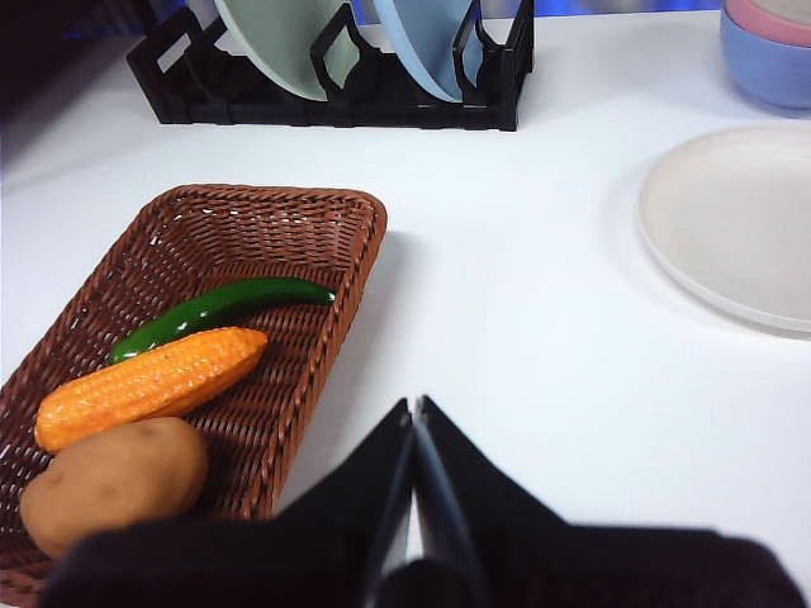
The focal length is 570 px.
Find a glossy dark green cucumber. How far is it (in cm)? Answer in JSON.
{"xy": [217, 313], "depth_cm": 39.2}
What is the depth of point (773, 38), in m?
0.445
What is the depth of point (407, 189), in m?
0.524
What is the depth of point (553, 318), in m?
0.402
